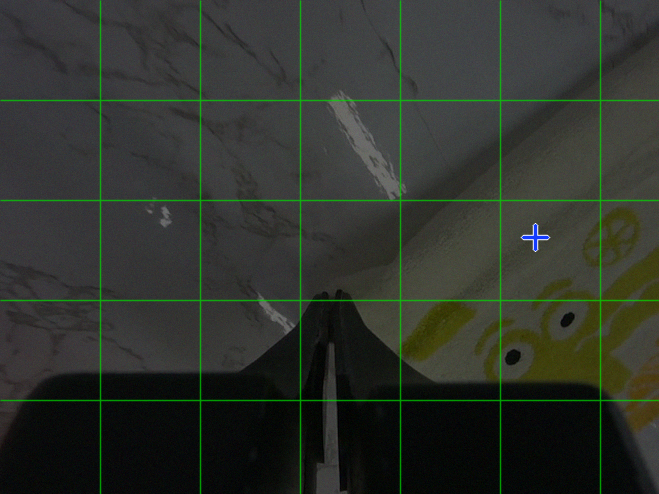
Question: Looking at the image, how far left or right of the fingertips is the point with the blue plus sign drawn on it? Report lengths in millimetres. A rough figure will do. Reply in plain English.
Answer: Just about 93 mm to the right.

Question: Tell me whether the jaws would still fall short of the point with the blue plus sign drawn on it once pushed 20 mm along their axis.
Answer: yes

